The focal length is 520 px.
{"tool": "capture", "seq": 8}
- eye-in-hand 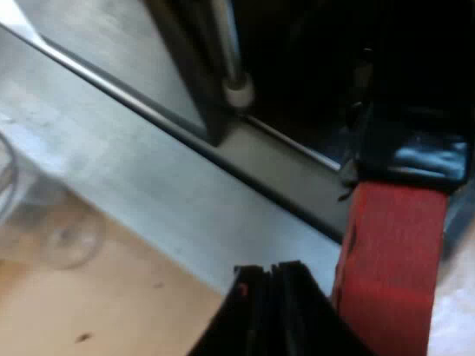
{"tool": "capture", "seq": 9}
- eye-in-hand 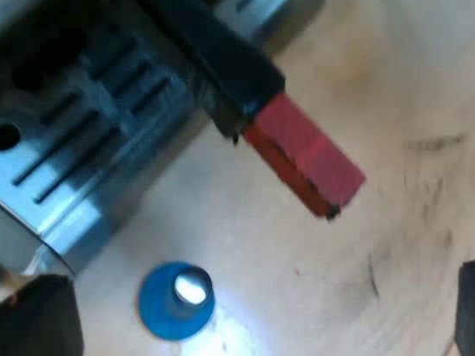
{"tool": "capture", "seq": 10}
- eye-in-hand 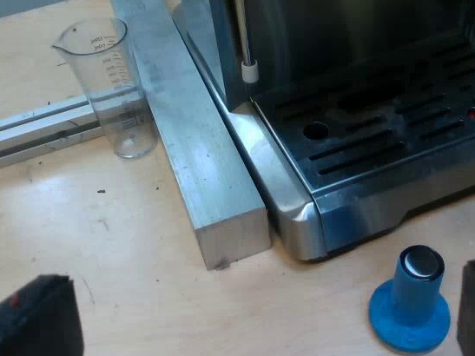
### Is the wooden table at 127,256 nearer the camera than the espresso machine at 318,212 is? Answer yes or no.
No

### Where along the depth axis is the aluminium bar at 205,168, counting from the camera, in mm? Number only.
388

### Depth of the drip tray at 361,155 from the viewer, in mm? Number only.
370

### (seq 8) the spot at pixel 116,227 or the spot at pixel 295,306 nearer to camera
spot at pixel 295,306

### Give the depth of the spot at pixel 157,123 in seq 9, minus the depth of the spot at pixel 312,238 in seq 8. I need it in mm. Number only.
86

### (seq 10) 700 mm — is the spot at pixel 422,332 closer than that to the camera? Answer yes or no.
Yes

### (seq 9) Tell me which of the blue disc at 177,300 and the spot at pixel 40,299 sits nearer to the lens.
spot at pixel 40,299

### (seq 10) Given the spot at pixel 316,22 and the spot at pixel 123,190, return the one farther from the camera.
spot at pixel 123,190

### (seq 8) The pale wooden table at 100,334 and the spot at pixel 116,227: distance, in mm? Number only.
60

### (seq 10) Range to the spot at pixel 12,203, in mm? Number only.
463

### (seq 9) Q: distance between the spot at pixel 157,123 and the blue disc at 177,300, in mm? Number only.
113

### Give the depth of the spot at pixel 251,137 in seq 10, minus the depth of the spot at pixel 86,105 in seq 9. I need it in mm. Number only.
75

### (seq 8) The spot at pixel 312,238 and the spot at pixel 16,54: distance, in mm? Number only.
186

